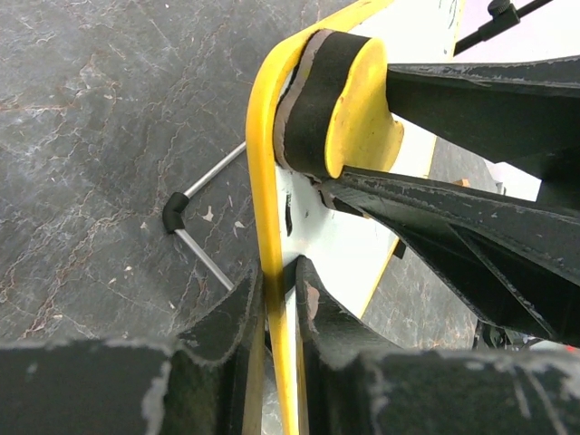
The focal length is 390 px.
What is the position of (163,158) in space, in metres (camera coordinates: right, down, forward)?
(-0.078, -0.037, 0.241)

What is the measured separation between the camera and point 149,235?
22.1cm

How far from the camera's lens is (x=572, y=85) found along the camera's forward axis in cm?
8.9

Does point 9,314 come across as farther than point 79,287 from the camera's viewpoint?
No

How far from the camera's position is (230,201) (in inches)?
10.66

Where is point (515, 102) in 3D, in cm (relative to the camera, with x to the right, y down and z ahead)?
(5.7, -2.9, 9.9)

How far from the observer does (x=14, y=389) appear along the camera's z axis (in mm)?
31

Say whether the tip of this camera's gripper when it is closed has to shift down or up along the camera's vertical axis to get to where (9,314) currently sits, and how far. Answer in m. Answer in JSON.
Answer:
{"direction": "down", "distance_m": 0.022}

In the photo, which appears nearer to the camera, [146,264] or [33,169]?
[33,169]

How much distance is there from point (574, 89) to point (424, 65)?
0.034 metres

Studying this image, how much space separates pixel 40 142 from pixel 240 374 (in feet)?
0.602

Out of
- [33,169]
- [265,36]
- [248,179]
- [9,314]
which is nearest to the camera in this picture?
[9,314]

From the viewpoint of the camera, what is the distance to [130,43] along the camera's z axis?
9.67 inches

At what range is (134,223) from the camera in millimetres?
217

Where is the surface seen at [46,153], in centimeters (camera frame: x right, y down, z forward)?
(-12.2, -3.2, 19.3)

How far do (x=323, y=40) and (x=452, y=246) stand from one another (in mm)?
68

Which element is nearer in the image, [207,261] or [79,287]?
[79,287]

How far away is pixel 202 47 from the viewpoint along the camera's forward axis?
291 mm

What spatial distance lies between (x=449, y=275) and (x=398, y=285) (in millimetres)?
287

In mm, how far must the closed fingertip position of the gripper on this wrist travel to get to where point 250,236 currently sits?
129

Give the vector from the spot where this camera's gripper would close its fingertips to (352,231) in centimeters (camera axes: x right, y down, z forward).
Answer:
(3.5, -1.2, 4.7)

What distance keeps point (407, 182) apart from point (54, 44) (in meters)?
0.211

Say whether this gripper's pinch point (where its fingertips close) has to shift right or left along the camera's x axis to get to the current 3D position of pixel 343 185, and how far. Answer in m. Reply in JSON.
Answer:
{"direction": "right", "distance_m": 0.018}

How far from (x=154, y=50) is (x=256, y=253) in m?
0.152

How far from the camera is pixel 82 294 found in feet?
0.617

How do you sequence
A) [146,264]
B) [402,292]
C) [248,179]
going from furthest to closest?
[402,292]
[248,179]
[146,264]

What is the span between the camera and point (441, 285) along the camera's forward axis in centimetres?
47.5
